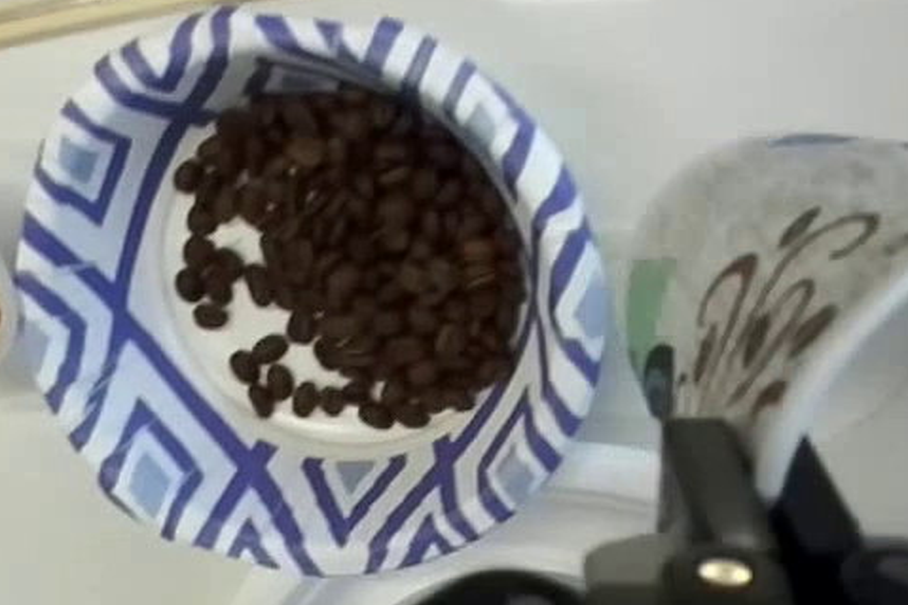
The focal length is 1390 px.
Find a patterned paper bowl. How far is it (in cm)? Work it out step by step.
Location: (317, 495)
Opposite edges: (292, 570), (334, 24)
Size in the image = √((334 - 292)² + (570 - 24)²) = 548 px
Real size ≈ 14.3 cm
Distance from the camera = focal length · real size / size in the image = 1390 · 14.3 / 548 = 36.3 cm
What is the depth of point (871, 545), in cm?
13.4
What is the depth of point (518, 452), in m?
0.351
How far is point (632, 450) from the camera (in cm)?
37.0
